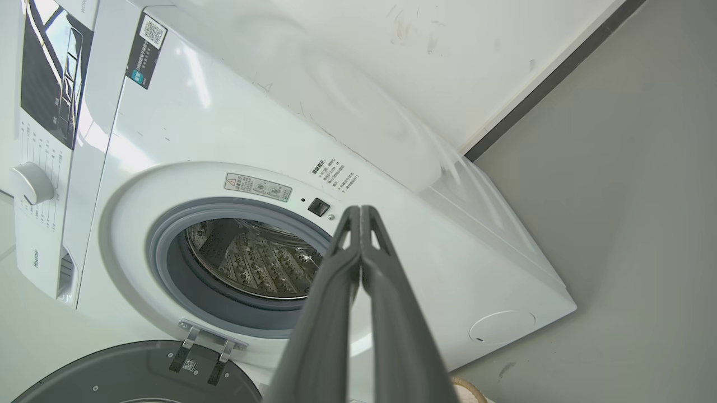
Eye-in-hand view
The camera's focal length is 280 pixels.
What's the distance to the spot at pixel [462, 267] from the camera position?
The spot at pixel [462, 267] has a depth from the camera of 15.5 in.

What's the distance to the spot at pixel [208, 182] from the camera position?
The spot at pixel [208, 182] has a depth from the camera of 13.7 in.

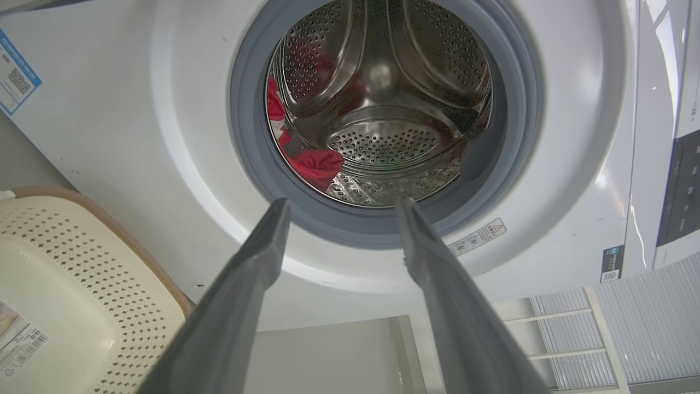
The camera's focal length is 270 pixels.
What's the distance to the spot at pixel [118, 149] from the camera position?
The spot at pixel [118, 149] has a depth from the camera of 13.5 in.

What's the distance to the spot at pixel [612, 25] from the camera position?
The spot at pixel [612, 25] has a depth from the camera of 8.3 in.

